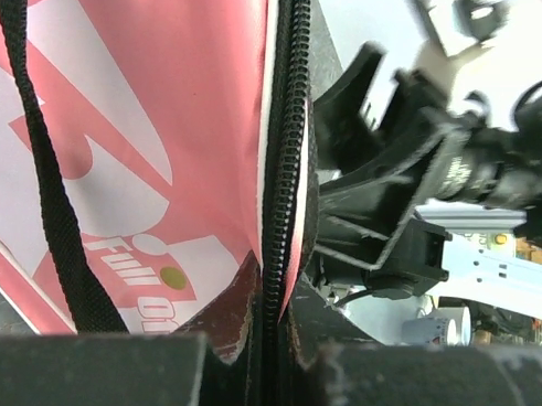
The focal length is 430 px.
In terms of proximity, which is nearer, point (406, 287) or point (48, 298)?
point (48, 298)

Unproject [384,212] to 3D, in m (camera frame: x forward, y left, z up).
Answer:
(0.259, -0.068, -0.006)

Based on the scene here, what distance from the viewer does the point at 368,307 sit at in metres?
0.696

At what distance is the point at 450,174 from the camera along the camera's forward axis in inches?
10.76

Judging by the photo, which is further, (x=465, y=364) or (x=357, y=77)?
(x=357, y=77)

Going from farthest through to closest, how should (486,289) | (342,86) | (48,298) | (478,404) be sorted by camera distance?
(486,289), (342,86), (48,298), (478,404)

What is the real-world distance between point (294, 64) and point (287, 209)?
0.103ft

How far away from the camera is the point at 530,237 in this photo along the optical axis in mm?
310

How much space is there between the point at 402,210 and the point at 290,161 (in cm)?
17.2

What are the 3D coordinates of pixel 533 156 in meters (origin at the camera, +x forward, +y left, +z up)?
(0.265, -0.164, 0.029)

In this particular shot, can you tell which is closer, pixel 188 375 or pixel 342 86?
pixel 188 375

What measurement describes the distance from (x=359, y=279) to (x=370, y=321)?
8.71 inches

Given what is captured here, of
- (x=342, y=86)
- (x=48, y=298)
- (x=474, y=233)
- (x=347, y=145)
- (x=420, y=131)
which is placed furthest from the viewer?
(x=474, y=233)

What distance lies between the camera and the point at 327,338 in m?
0.073

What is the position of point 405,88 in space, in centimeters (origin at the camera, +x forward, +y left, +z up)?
(27.9, -8.8, 7.4)

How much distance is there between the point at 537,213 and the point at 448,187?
0.084 meters

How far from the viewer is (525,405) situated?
0.031 meters

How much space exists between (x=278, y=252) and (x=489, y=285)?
44.0 cm

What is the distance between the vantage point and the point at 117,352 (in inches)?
1.32

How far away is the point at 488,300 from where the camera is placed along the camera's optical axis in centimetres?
47.2

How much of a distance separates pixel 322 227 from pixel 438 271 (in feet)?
0.819

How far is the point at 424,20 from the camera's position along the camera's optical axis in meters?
0.239

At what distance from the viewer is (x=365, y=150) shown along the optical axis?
0.312 meters
